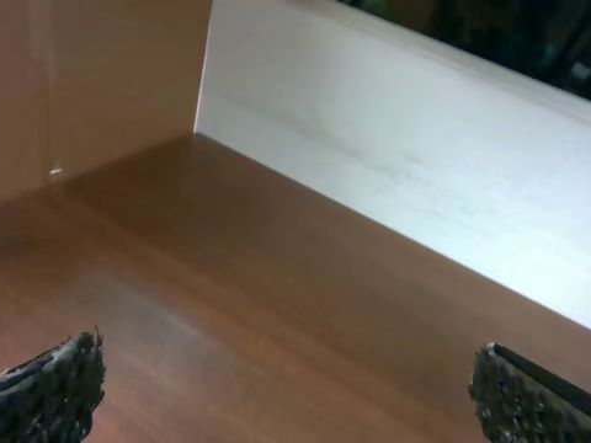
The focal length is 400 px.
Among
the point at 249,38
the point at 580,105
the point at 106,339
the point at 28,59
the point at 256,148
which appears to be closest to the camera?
the point at 106,339

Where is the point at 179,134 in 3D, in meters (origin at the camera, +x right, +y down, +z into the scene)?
(-0.276, -0.206, 0.949)

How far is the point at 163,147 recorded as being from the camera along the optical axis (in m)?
0.889

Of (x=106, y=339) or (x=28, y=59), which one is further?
(x=28, y=59)

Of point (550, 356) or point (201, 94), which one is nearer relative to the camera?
point (550, 356)

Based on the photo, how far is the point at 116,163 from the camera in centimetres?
78.0

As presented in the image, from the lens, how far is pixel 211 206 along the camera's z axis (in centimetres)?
76.4

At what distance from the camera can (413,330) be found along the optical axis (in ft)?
2.142

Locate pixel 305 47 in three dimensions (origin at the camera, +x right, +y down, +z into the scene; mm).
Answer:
(22, -362, 829)

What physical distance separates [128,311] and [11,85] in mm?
349

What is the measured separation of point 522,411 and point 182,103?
3.081ft

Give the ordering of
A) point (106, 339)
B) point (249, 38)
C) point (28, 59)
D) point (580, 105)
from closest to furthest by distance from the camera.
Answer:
1. point (106, 339)
2. point (28, 59)
3. point (580, 105)
4. point (249, 38)

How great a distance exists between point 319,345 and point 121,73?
0.575 metres

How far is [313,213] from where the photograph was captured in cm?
86.3

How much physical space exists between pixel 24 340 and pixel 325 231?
536 millimetres

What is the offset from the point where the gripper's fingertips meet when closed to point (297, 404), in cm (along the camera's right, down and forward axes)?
(0.3, 18.6, 38.4)

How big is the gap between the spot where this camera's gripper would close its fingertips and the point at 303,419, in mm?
421

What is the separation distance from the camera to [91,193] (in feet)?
2.225

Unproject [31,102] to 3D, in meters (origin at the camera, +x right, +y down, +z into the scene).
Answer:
(-0.384, -0.173, 0.576)

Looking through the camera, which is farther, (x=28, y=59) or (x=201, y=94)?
(x=201, y=94)

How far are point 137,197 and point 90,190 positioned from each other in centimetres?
7.6

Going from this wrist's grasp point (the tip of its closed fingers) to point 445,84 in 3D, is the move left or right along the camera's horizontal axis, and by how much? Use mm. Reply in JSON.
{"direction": "right", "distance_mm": 285}

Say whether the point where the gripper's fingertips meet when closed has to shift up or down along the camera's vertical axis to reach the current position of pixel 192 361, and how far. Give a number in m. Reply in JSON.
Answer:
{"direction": "down", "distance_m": 0.135}

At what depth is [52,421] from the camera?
0.078 metres

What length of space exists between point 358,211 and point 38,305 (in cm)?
65.4

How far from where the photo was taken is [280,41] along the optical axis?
2.766ft

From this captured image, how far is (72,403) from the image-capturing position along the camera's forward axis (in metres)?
0.083
